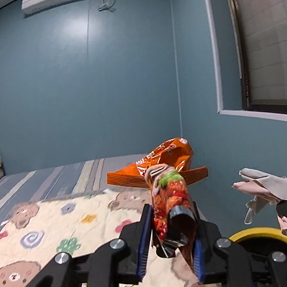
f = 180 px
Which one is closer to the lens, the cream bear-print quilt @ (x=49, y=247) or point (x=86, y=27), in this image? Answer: the cream bear-print quilt @ (x=49, y=247)
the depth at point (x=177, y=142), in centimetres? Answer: roughly 16.8 centimetres
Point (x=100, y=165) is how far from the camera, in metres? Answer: roughly 1.558 metres
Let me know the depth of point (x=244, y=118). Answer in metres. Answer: roughly 0.746 metres
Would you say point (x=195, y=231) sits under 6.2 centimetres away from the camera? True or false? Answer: false
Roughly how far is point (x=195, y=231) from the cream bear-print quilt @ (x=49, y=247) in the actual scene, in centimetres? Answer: roughly 65.2 centimetres
